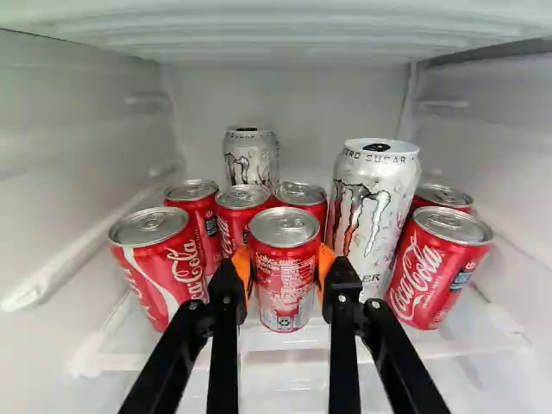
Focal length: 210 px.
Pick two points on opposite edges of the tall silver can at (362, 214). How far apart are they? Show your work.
True size: about 5.9 cm
Endpoints: (330, 205), (402, 226)
Size in the image = sqrt((402 - 330)^2 + (226 - 205)^2) = 75 px
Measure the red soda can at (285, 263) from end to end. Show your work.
True size: about 10.3 cm
Endpoints: (285, 207), (285, 332)
Size in the image = 332 - 207 = 125 px
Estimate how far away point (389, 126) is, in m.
0.351
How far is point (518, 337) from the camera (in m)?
0.180
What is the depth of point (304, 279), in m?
0.147
